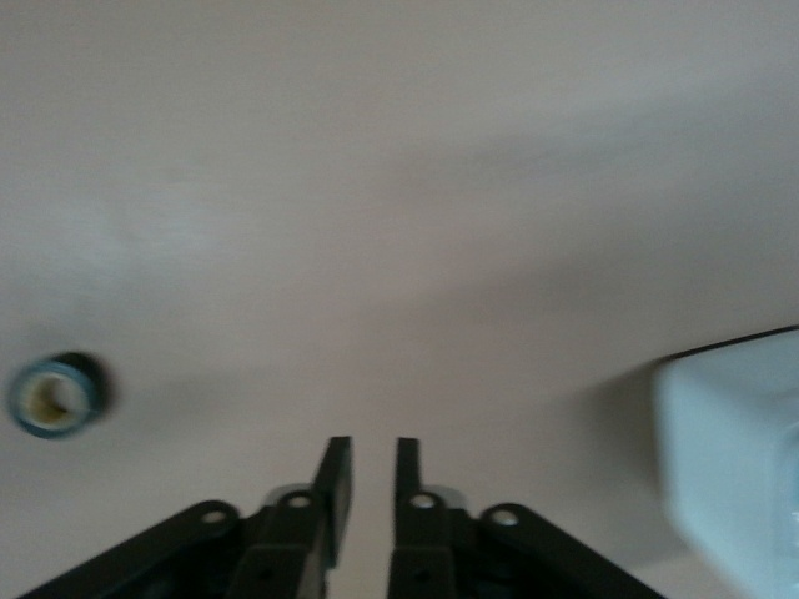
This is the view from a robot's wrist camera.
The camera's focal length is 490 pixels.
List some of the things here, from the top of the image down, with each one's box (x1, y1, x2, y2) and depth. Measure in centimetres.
white plastic box: [657, 329, 799, 599], 29.4 cm
blue tape roll: [7, 353, 106, 439], 30.9 cm

